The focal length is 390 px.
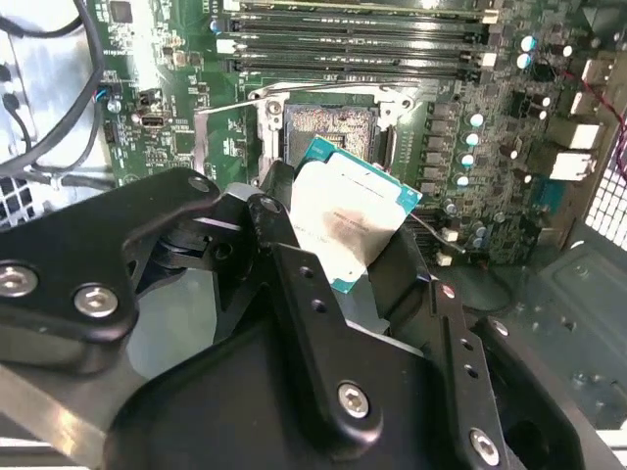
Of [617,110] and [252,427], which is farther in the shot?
[617,110]

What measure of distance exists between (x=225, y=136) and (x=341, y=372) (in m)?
0.214

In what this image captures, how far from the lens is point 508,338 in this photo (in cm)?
11.3

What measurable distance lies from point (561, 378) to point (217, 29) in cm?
27.2

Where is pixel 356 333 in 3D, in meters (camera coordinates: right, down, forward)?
(0.010, 0.024, 0.090)

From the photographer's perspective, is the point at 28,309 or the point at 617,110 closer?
the point at 28,309

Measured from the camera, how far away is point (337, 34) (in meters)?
0.226

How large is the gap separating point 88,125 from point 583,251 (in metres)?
0.333

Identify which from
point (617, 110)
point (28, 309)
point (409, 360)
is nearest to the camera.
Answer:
point (28, 309)

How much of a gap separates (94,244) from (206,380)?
34 mm

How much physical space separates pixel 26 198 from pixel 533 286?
1.159ft

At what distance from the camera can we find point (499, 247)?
0.301 metres

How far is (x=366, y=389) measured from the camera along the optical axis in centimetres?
6.8

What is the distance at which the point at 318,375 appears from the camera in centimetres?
6.5

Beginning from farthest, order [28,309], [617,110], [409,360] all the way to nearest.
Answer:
[617,110], [409,360], [28,309]

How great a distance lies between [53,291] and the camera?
6.1cm

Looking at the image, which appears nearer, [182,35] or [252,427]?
[252,427]

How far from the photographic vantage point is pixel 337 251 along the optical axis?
0.502 feet

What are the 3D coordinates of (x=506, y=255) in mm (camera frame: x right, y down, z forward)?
(154, 18, 304)

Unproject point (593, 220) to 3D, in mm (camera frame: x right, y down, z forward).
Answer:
(177, -7, 242)

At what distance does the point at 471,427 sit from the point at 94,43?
0.833ft

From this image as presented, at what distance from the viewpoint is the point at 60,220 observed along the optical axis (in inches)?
2.92

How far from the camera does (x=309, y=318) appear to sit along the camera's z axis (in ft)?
0.250
